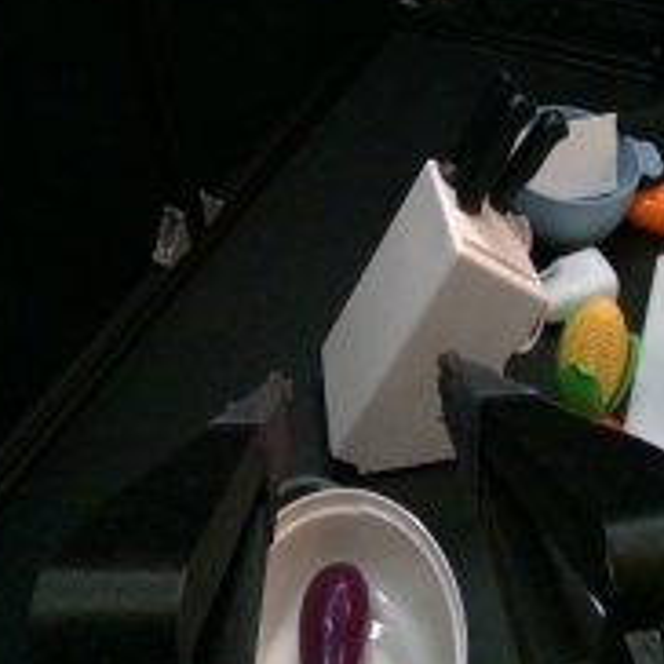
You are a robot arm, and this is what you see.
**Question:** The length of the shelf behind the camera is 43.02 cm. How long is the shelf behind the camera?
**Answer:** The shelf behind the camera is 43.02 cm long.

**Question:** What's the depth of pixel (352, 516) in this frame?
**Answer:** 0.312 metres

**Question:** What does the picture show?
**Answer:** A gripper's two dark jaws are over a black surface with a white knife block, a pale bowl holding a purple eggplant, and other toy kitchen items.

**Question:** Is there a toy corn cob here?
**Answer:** Yes, there is.

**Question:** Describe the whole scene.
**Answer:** A white knife block with black-handled knives stands on a dark surface, seen between two black gripper jaws. In front of it is a pale bowl with a purple eggplant inside. To the right are a yellow corn cob with green leaves, a blue-grey pot and an orange object.

